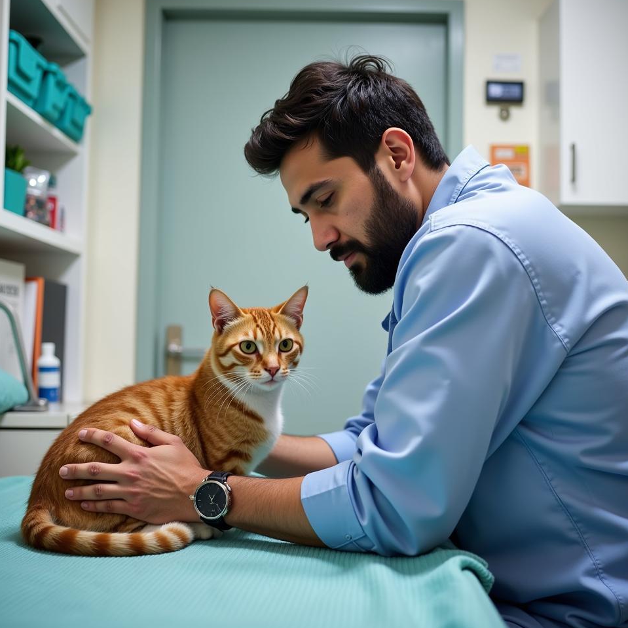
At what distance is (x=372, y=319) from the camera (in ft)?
9.09

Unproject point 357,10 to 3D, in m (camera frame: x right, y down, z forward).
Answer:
(0.19, -1.34, 2.75)

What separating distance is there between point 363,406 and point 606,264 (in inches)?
27.5

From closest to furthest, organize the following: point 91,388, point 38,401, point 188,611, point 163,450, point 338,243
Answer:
point 188,611, point 163,450, point 338,243, point 38,401, point 91,388

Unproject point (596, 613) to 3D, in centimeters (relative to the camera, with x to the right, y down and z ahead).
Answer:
(37, 39, 82)

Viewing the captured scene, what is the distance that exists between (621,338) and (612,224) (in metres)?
2.15

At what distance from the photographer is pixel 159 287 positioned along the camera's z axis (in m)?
2.77

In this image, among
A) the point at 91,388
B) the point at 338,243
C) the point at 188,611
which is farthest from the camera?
the point at 91,388

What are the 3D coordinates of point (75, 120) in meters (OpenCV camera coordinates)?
(-0.95, -0.77, 2.47)

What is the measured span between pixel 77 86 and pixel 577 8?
208 cm

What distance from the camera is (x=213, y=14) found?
2769mm

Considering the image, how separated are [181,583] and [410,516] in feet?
0.96

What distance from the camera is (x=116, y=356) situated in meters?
2.71

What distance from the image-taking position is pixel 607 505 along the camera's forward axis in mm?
849

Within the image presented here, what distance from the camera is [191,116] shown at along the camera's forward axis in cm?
280

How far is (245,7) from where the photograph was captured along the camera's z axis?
2725mm

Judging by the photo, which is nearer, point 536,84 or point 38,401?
point 38,401

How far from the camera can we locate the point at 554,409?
863 millimetres

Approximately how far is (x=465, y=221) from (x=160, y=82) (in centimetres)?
229

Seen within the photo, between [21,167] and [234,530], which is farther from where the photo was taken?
[21,167]

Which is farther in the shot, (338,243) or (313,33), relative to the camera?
(313,33)

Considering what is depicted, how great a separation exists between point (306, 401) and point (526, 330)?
6.47 ft

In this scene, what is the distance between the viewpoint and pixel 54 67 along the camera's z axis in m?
2.17
